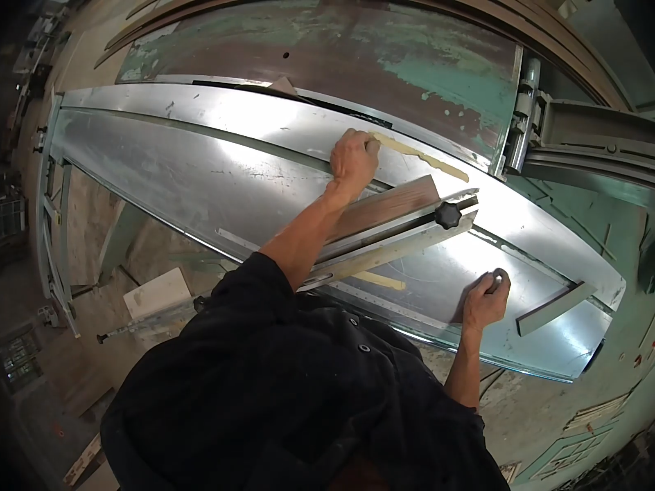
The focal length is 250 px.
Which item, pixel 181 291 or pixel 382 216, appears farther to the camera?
pixel 181 291

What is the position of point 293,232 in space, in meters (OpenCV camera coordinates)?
(-0.052, -0.020, 0.386)

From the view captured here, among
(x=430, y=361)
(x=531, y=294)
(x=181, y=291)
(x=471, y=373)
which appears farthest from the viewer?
(x=430, y=361)

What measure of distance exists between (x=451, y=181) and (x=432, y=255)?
0.522 feet

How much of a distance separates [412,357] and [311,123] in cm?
48.0

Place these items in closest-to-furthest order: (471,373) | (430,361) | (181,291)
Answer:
(471,373), (181,291), (430,361)

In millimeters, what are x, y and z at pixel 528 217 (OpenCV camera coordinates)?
(451, -64, 433)

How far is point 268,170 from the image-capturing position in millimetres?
532

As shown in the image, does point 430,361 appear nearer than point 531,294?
No

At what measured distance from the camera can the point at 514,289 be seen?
47.6 cm

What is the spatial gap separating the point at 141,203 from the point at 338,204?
0.630m

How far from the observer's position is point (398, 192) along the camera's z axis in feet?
1.581

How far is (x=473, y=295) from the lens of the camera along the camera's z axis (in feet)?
1.521

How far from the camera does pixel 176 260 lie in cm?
170.8

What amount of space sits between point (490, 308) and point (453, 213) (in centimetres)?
22.6

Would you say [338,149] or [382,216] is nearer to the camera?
[338,149]

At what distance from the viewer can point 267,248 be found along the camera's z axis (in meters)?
0.367

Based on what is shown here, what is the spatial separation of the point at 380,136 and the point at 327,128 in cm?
11.0

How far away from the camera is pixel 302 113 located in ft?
1.610

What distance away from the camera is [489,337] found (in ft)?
1.683

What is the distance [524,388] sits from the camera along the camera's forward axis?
1342mm

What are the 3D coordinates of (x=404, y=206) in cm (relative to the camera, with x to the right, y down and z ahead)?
(15.0, -7.7, 47.8)

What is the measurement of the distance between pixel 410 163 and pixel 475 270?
0.267 meters
